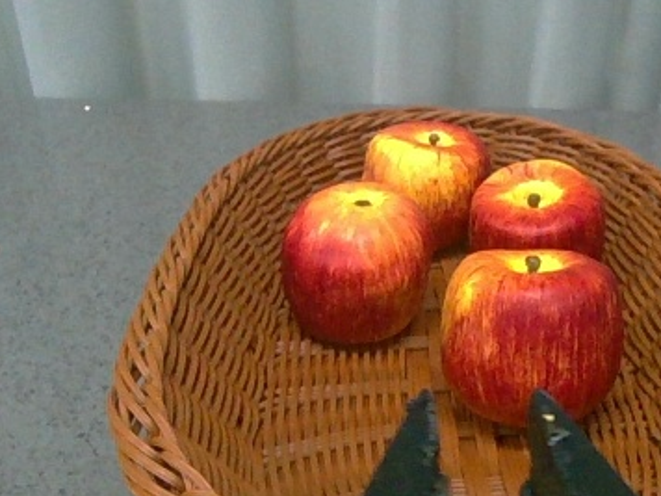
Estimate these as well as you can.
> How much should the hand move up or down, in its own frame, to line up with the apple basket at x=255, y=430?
0.134 m down
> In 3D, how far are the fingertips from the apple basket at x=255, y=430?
0.201 m
